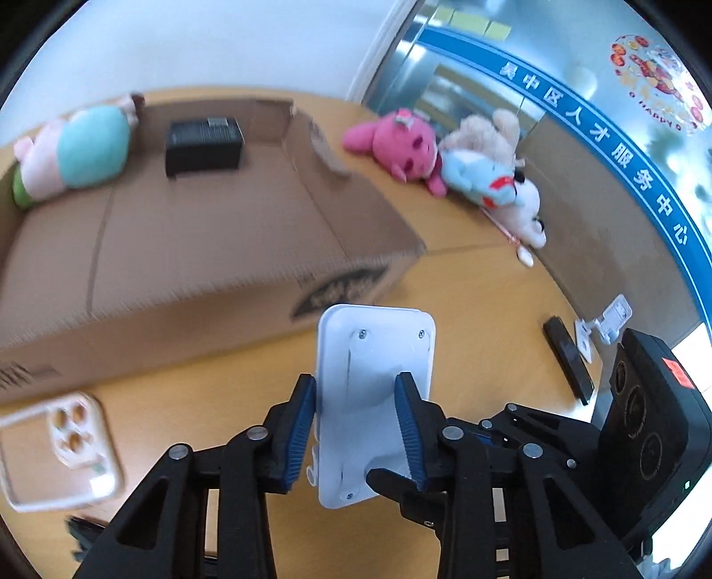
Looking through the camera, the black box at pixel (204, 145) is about 0.253 m away.
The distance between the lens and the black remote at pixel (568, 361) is 0.362 m.
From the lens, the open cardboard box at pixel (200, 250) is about 0.226 m away.
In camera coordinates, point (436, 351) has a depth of 0.278 m.
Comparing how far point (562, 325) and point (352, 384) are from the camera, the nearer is point (352, 384).
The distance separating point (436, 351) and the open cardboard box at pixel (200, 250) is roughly 0.259 m.
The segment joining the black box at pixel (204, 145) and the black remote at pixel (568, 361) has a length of 0.638 m.
